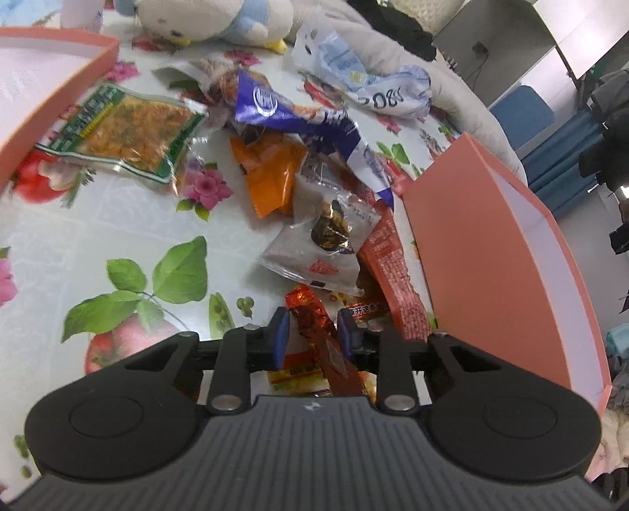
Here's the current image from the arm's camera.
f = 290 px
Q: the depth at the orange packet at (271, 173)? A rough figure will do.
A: 22 cm
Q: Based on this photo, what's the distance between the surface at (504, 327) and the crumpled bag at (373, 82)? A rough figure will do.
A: 40 cm
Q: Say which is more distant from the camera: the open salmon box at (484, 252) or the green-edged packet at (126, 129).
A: the open salmon box
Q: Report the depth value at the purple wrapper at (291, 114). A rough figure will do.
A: 18 cm
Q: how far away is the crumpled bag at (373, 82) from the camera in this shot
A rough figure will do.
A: 42 cm
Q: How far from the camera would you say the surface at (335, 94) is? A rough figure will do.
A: 41 cm
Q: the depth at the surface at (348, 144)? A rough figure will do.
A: 22 cm
